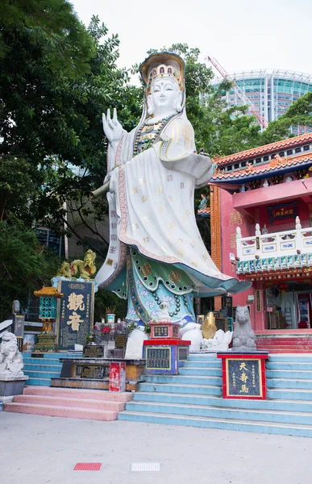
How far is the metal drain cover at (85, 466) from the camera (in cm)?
396.7
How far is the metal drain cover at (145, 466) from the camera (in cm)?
394.7
